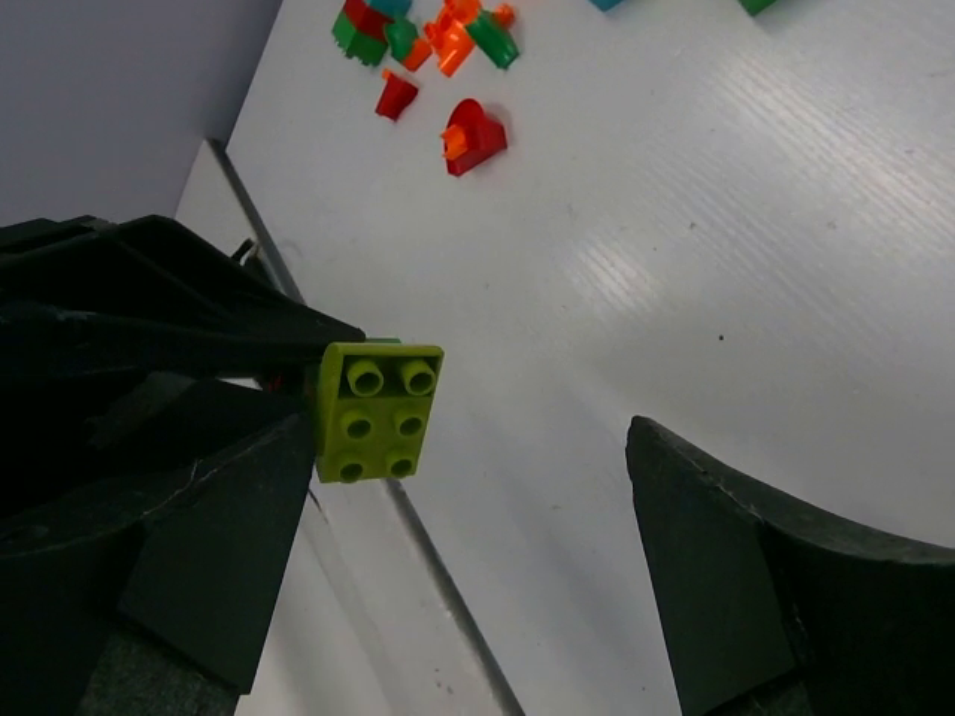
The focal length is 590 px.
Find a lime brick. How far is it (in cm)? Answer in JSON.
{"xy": [376, 410], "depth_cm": 17.3}
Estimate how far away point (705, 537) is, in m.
0.094
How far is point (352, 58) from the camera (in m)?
0.498
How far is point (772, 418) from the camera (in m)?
0.270
